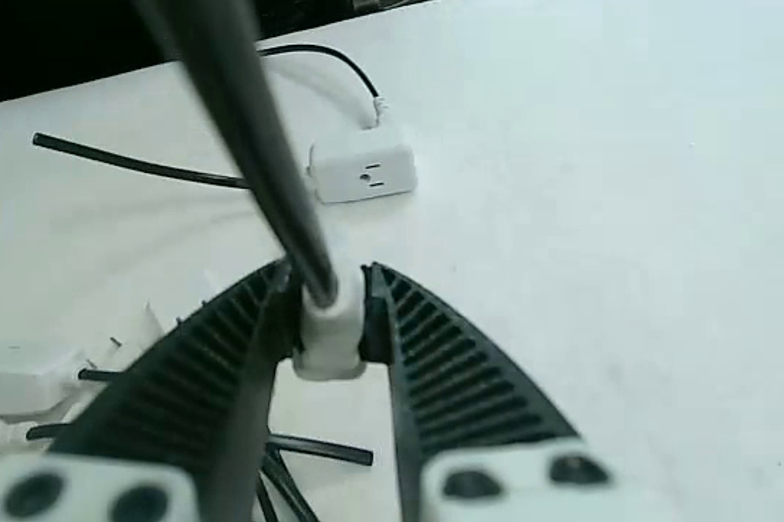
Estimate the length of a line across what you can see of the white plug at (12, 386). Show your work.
True size ≈ 2.8 cm
Opposite edges: (12, 343), (12, 414)
Apparent size = 414 - 343 = 71 px
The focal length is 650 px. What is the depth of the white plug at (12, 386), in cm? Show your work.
Depth = focal length × true size / apparent size = 650 × 2.8 / 71 = 25.6 cm
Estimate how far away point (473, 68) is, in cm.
36.8
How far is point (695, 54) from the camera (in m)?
0.344
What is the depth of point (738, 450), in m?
0.209
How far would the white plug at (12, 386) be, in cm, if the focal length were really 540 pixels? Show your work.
Depth = focal length × true size / apparent size = 540 × 2.8 / 71 = 21.3 cm
